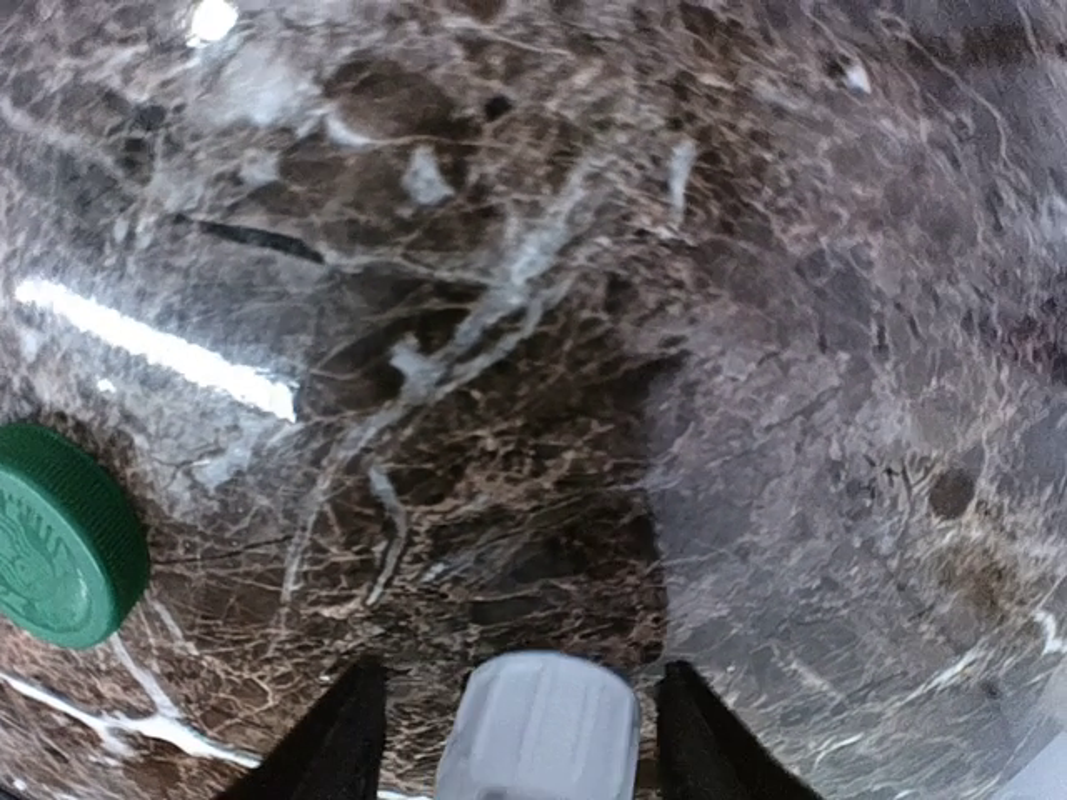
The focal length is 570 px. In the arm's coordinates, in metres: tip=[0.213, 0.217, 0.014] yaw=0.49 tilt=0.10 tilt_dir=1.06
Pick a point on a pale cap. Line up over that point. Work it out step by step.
Pale cap: pixel (537, 734)
Spot straight below the gripper: (520, 691)
Gap right in the image: about 0.002 m
Gap up in the image: about 0.008 m (as if seen from straight overhead; perspective puts the point's pixel below the landing spot)
Image right, in the arm's axes = (cos(yaw), sin(yaw)) = (cos(0.49), sin(0.49)) = (0.882, 0.471)
Image up, in the arm's axes = (-sin(yaw), cos(yaw)) = (-0.471, 0.882)
Move = gap right * image right + gap up * image up = 0.002 * (0.882, 0.471) + 0.008 * (-0.471, 0.882) = (-0.002, 0.008) m
Target = tip + move = (0.213, 0.217) + (-0.002, 0.008) = (0.211, 0.225) m
Length of the move = sqrt((-0.002)^2 + 0.008^2) = 0.008 m
Lined up already (within 0.02 m)? 0.008 < 0.02, so yes
